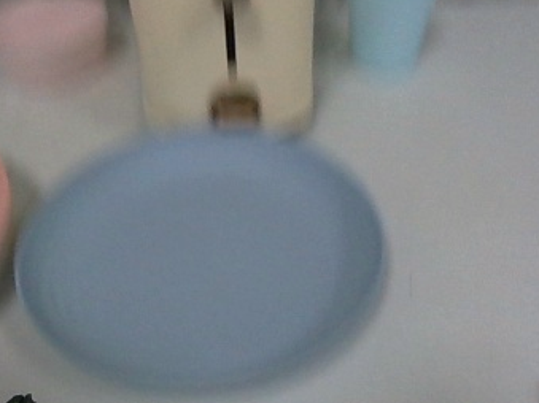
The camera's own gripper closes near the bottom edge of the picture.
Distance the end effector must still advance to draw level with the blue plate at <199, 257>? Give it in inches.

12.2 inches

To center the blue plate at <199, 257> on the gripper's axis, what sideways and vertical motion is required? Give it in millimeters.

21 millimeters to the left, 154 millimeters down

